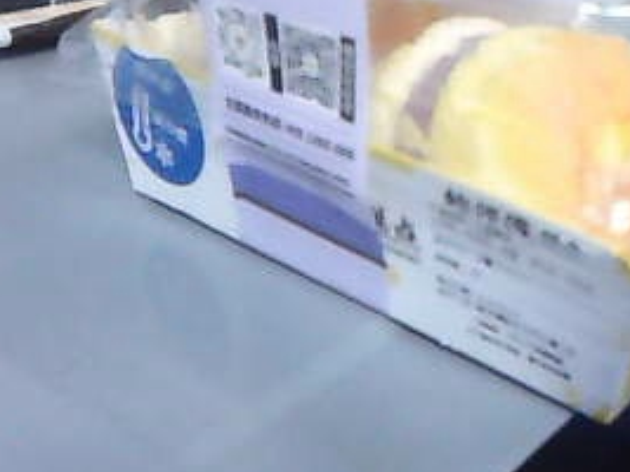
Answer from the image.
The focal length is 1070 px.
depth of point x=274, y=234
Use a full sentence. From the viewpoint of this photo, point x=274, y=234 is 7.9 inches away.
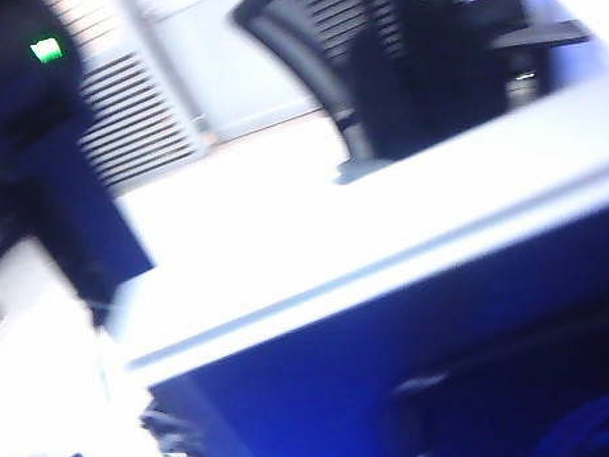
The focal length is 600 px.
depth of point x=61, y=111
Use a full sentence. From the viewpoint of this photo, point x=61, y=111 is 11.2 inches away.
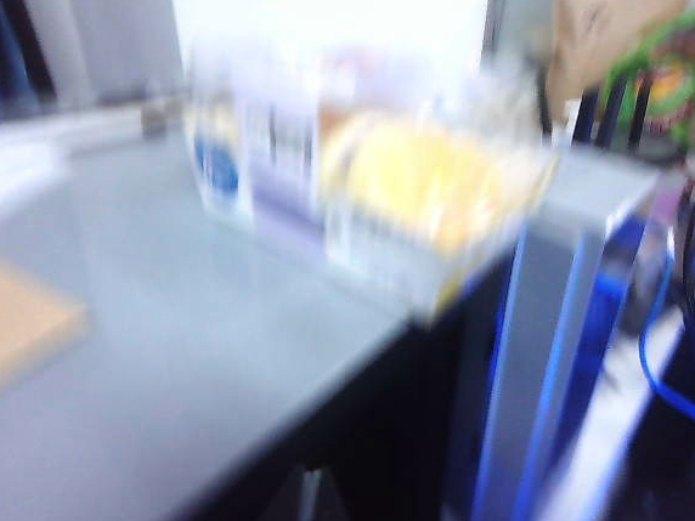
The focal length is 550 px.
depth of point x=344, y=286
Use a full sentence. From the viewpoint of this photo, point x=344, y=286 is 7.7 inches away.
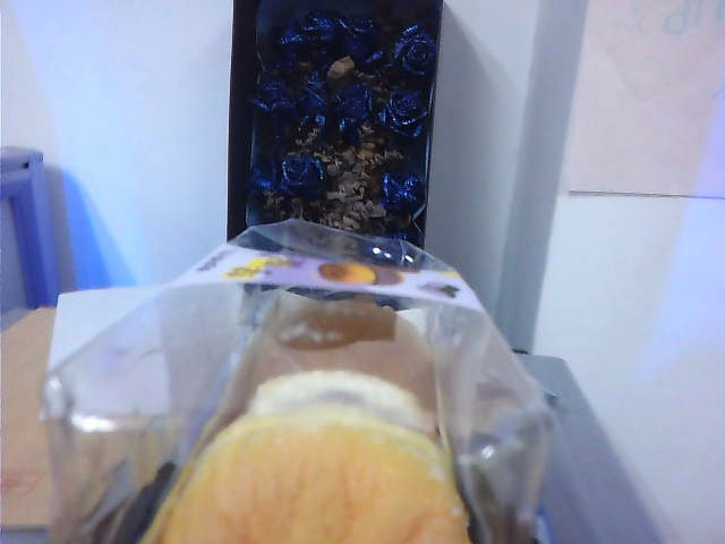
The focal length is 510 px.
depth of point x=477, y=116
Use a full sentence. From the viewpoint of this photo, point x=477, y=116 is 24.7 inches away.
